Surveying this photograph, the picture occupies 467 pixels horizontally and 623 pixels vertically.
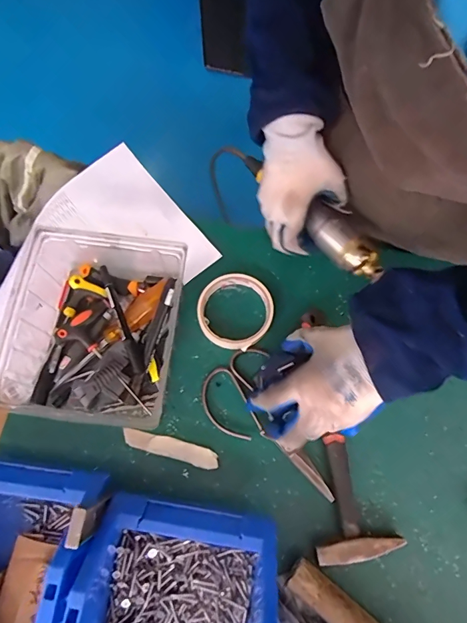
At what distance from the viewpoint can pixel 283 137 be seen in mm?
425

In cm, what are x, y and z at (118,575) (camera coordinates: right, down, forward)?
(-10.7, 24.4, 37.4)

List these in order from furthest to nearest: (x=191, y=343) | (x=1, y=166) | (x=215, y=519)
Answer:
1. (x=1, y=166)
2. (x=191, y=343)
3. (x=215, y=519)

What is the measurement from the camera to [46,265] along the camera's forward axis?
1.585ft

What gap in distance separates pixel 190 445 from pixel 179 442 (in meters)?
0.01

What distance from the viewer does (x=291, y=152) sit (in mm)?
419

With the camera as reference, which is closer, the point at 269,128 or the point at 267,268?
the point at 269,128

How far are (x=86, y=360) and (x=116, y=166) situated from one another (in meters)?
0.26

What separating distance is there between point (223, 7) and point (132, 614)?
1.75 metres

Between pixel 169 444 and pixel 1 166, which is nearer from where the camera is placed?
pixel 169 444

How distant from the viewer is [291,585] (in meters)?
0.39

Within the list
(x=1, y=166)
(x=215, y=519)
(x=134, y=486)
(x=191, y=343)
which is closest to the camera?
(x=215, y=519)

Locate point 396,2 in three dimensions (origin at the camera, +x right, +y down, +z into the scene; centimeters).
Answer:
(8.3, -15.6, 20.5)

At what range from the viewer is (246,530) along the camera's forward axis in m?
0.37

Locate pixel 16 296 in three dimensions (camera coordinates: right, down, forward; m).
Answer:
(-0.213, -0.015, 0.399)

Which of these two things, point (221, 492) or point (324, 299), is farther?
point (324, 299)

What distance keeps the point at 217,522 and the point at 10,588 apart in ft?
0.66

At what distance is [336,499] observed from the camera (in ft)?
1.38

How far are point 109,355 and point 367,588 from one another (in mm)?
354

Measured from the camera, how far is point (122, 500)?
1.249 ft

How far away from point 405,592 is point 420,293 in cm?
30.3

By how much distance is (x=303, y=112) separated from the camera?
1.338 feet

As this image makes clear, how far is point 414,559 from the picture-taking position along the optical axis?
1.361ft
